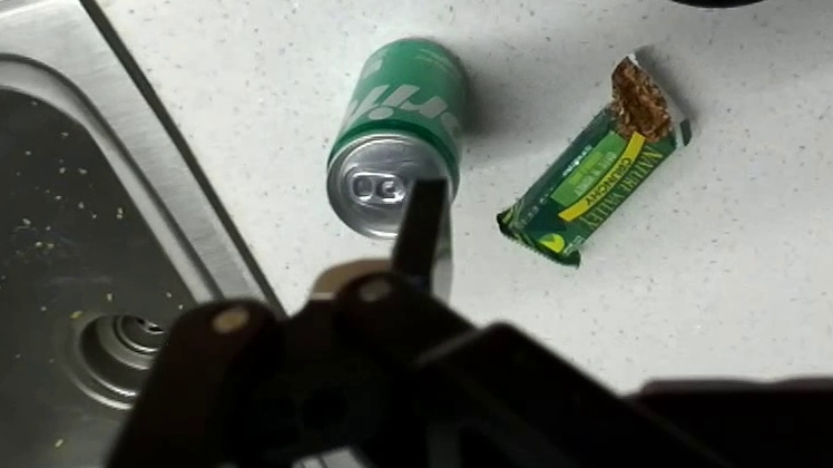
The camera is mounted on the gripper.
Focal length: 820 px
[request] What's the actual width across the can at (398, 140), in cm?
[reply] The span of the can at (398, 140) from edge to edge is 5.2 cm.
